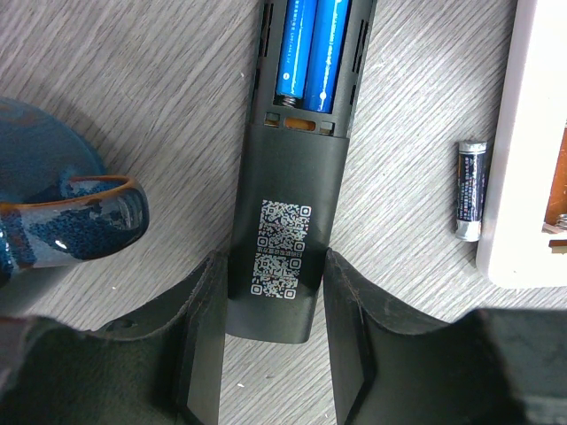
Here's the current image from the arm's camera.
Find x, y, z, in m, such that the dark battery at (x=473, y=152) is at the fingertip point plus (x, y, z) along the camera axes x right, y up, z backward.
(0.078, 0.043, 0.013)

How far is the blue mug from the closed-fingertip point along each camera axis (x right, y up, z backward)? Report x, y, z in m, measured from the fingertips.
(-0.042, 0.019, 0.078)

